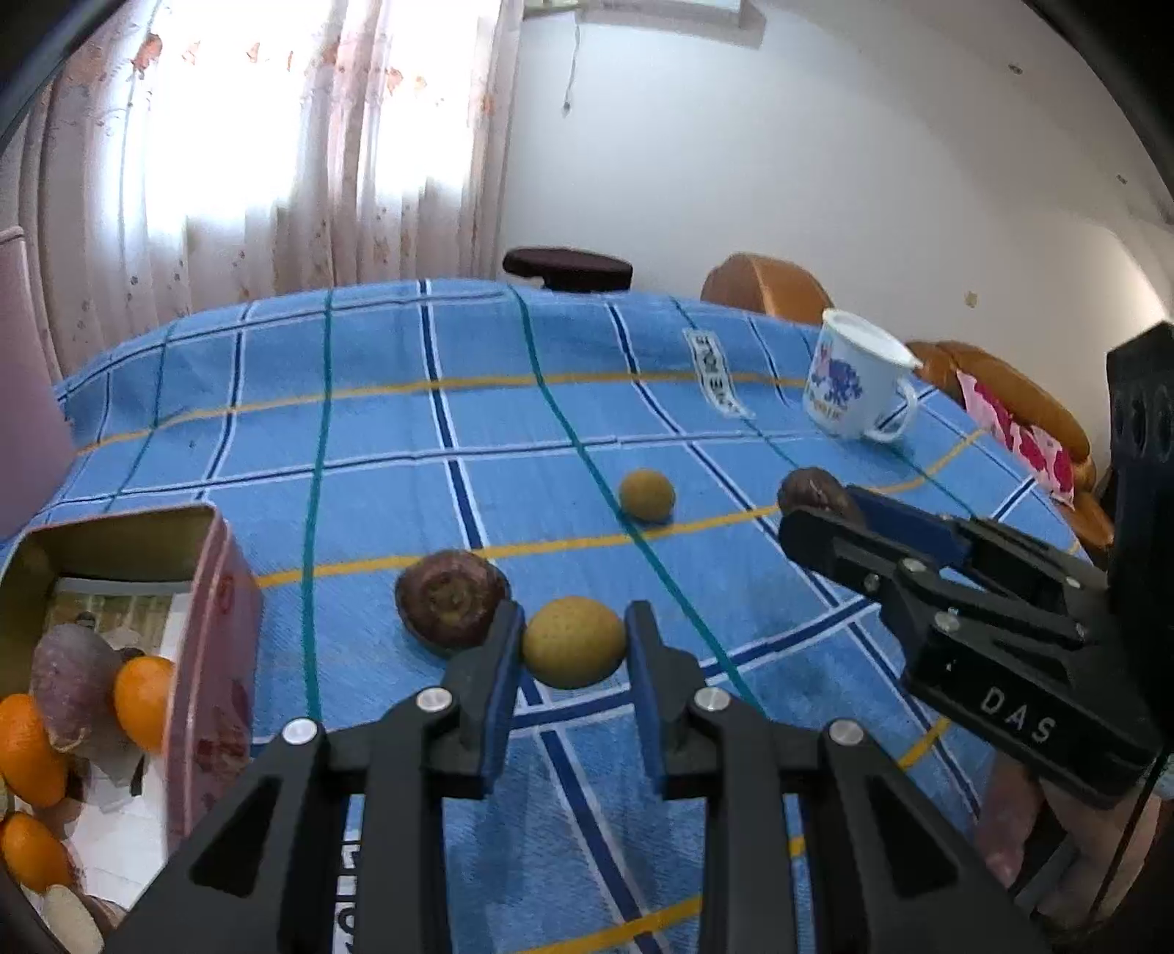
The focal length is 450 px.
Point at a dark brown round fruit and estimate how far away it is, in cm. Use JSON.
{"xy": [450, 594], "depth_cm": 14.8}
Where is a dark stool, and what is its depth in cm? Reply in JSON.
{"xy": [564, 269], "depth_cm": 176.9}
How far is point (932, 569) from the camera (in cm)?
9.2
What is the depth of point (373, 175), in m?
1.097
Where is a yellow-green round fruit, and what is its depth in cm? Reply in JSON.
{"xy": [572, 643], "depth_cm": 10.4}
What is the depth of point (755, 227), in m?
1.890
